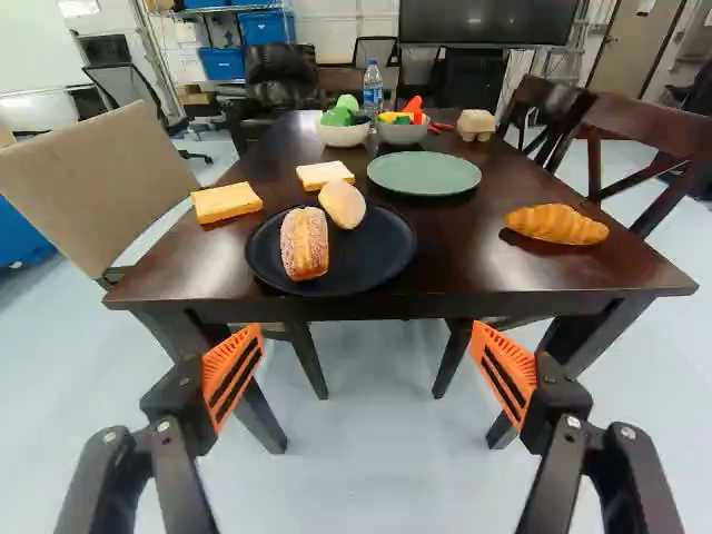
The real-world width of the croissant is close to 0.057 meters.
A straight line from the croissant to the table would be 0.137 meters long.
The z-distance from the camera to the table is 0.349 meters.
